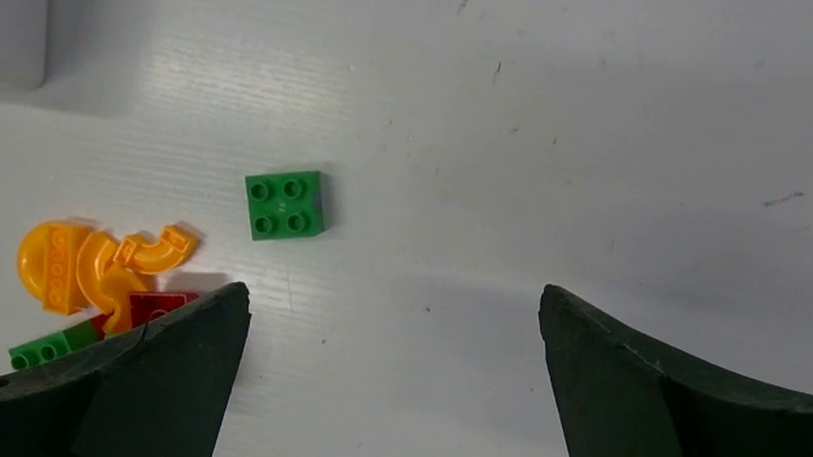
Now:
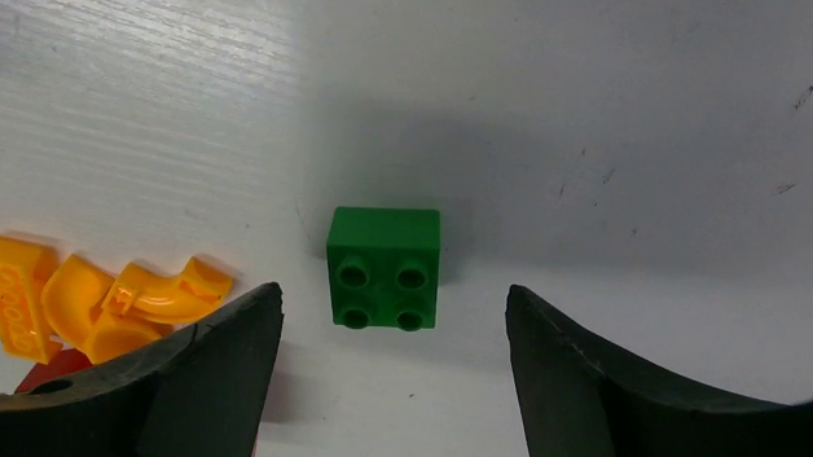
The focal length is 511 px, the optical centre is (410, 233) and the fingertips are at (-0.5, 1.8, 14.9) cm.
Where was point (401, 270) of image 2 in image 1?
[285, 183]
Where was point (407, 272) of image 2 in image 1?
[288, 183]
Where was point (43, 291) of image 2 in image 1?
[78, 254]
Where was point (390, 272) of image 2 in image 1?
[280, 185]
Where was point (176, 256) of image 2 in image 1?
[164, 225]
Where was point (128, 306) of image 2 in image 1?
[128, 259]
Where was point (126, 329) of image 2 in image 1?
[123, 276]
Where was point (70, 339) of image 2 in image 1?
[85, 291]
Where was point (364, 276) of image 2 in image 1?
[264, 190]
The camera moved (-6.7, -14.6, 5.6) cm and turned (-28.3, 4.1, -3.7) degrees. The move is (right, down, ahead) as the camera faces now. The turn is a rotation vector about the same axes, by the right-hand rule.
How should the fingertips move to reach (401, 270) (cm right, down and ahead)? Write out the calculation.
Same point in image 1: (285, 183)
Lens distortion: small
With the camera's turn undone = (285, 183) rotated by (28.3, -4.1, 3.7) degrees = (228, -128)
Shift in y = -128 - 270 = -398 px
Pixels from centre = -128 - 233 = -361 px
Depth = (focal length * move down - pixels from centre * move ahead) / shift = (511 * (-14.6) - (-361) * 5.6) / (-398) = (-7460.6 - (-2021.6)) / (-398) = -5439 / (-398) = 13.7 cm
Right of the camera = (x - centre x) * depth / focal length = (401 - 410) * 13.7 / 511 = -0.2 cm
Down from the camera = (y - centre y) * depth / focal length = (270 - 233) * 13.7 / 511 = 1.0 cm
Offset = (right, down, depth) - fingertips = (-0.2, 1.0, 13.7) - (-0.5, 1.8, 14.9) = (0.3, -0.8, -1.2) cm
Would the fingertips close on that exact spot? maybe
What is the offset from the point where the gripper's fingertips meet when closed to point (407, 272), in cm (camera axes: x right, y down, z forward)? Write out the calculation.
Same point in image 1: (288, 183)
Lens distortion: small
With the camera's turn undone = (288, 183) rotated by (28.3, -4.1, 3.7) degrees = (232, -127)
Shift in y = -127 - 272 = -399 px
Pixels from centre = -127 - 233 = -360 px
Depth = (focal length * move down - pixels from centre * move ahead) / shift = (511 * (-14.6) - (-360) * 5.6) / (-399) = (-7460.6 - (-2016)) / (-399) = -5444.6 / (-399) = 13.6 cm
Right of the camera = (x - centre x) * depth / focal length = (407 - 410) * 13.6 / 511 = -0.1 cm
Down from the camera = (y - centre y) * depth / focal length = (272 - 233) * 13.6 / 511 = 1.0 cm
Offset = (right, down, depth) - fingertips = (-0.1, 1.0, 13.6) - (-0.5, 1.8, 14.9) = (0.4, -0.8, -1.3) cm
Would the fingertips close on that exact spot? maybe
